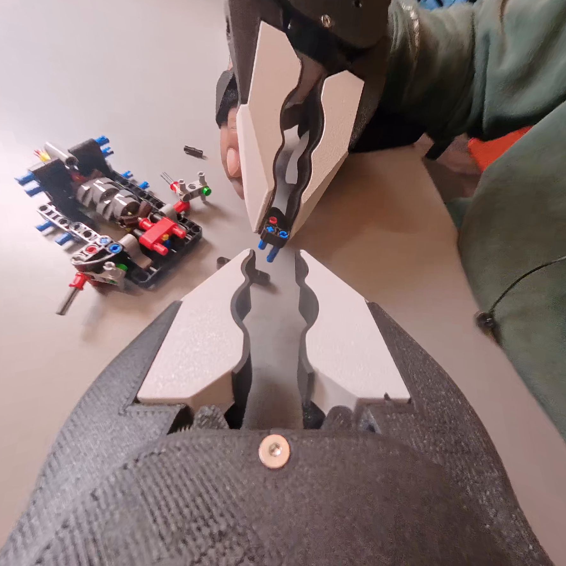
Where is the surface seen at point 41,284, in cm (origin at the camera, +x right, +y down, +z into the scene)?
(-14.1, 0.1, 14.6)

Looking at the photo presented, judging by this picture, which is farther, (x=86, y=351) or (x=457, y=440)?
(x=86, y=351)

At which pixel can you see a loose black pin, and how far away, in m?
(193, 151), 0.219 m

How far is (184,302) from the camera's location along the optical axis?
9.3 cm

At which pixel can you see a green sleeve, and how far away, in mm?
[499,70], 253 mm

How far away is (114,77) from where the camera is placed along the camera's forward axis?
0.238 m

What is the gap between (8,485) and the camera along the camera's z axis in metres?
0.110

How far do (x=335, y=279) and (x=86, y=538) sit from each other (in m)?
0.095

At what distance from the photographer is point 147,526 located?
4.2 centimetres

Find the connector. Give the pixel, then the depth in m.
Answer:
[274, 232], 0.140 m

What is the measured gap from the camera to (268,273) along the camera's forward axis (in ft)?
0.629

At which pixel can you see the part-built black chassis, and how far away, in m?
(116,215), 0.148 m

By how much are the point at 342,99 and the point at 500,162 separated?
199mm

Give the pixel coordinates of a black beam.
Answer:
[259,276]

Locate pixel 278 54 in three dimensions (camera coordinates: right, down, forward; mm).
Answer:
(-2, -118, 128)

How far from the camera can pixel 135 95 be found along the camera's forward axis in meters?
0.236

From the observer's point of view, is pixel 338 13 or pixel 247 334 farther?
pixel 338 13

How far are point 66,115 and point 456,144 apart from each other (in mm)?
2510

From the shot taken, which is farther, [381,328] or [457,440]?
[381,328]

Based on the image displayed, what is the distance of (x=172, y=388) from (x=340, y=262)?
17.4cm

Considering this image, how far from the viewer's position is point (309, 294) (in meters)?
0.101

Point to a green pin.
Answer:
(207, 191)

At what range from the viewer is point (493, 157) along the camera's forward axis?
1.819 m
